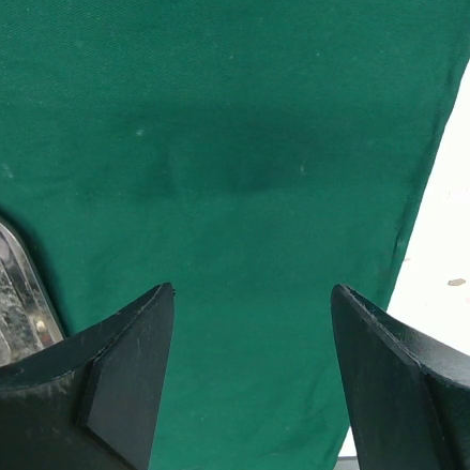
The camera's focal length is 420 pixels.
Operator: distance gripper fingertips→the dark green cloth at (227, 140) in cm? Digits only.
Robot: 7.1
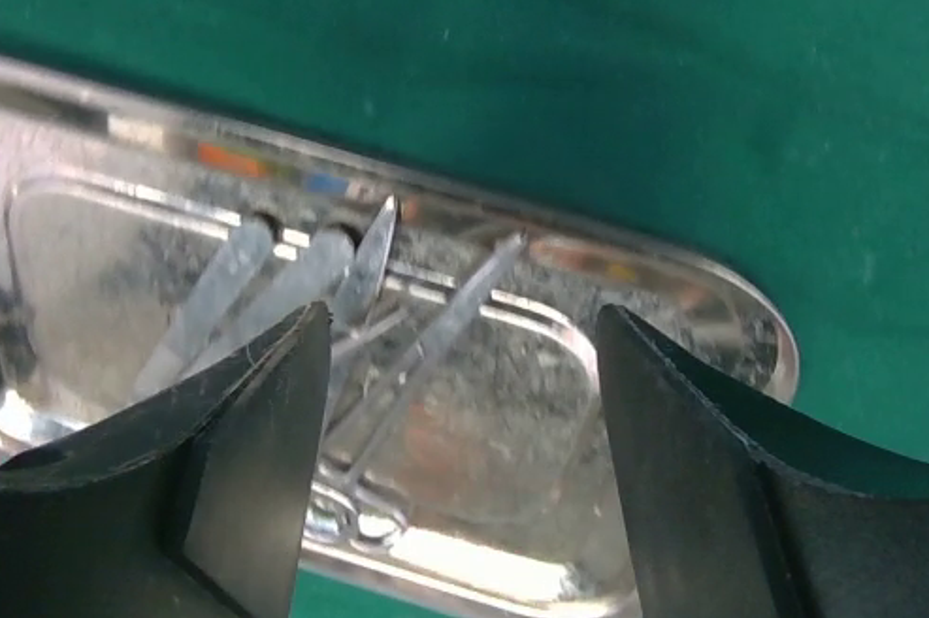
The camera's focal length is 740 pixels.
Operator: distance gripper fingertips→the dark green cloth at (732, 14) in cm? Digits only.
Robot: 7.8
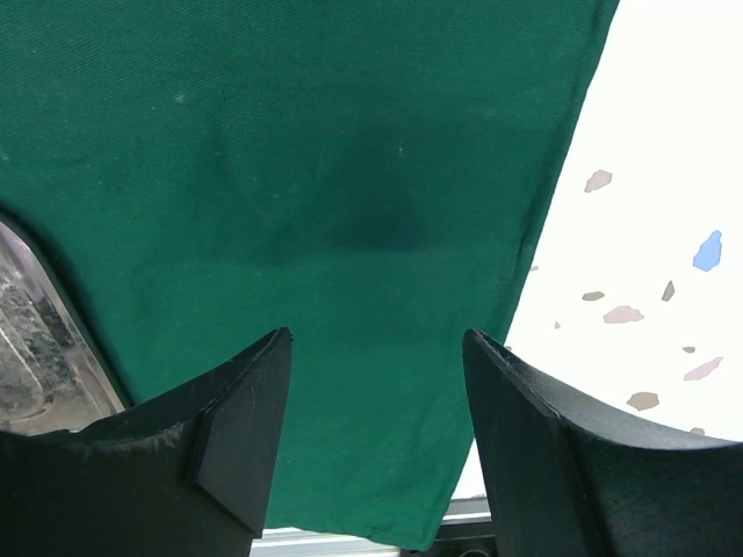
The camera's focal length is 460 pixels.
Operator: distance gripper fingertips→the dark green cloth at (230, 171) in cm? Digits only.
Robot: 7.7
